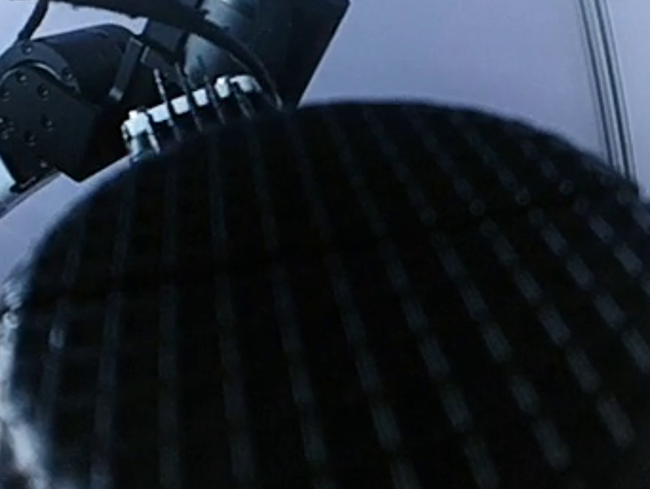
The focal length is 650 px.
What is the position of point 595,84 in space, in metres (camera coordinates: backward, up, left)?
(-0.776, 0.204, -0.355)

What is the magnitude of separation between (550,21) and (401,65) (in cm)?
21.7

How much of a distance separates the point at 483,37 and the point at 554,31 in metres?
0.109

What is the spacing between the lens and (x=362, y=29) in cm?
66.6

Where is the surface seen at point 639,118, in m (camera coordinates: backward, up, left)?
(-0.758, 0.156, -0.409)

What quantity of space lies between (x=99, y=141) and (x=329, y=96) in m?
0.439

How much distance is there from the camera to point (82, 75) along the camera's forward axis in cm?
25.3

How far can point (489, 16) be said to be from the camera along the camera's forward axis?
0.710m

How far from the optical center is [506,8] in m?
0.714

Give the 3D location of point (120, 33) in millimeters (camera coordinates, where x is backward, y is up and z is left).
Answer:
(-293, 100, 101)

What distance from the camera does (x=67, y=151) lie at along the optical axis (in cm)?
26.0

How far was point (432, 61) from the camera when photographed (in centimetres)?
70.2

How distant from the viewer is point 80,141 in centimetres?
25.6

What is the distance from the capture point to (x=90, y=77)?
0.255 meters

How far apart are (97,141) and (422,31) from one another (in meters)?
0.515

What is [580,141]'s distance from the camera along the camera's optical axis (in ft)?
2.617
